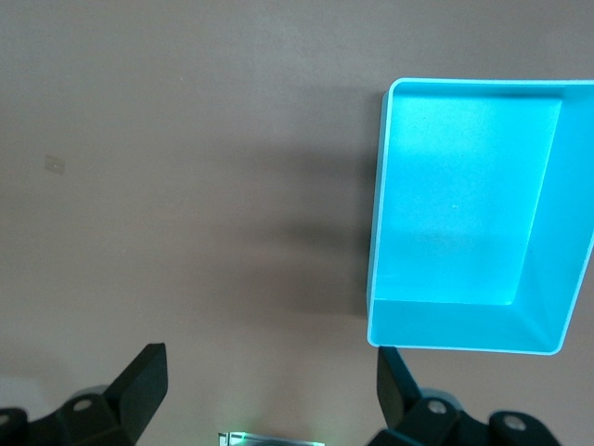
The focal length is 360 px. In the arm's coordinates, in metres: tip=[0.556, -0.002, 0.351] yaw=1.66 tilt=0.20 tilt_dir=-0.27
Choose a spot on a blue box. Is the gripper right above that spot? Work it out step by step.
Blue box: pixel (484, 231)
Where the gripper would land: (306, 191)
Error right in the picture ~ 0.248 m
Error up in the picture ~ -0.056 m
Picture right, in the arm's axes = (cos(yaw), sin(yaw)) = (cos(1.66), sin(1.66)) = (-0.089, 0.996)
Picture up, in the arm's axes = (-sin(yaw), cos(yaw)) = (-0.996, -0.089)
Move = error right * picture right + error up * picture up = 0.248 * (-0.089, 0.996) + (-0.056) * (-0.996, -0.089) = (0.034, 0.252) m
New position = tip + move = (0.556, -0.002) + (0.034, 0.252) = (0.590, 0.250) m
Length of the move = sqrt(0.034**2 + 0.252**2) = 0.254 m
Lined up (within 0.02 m)? 0.254 >= 0.02, so no
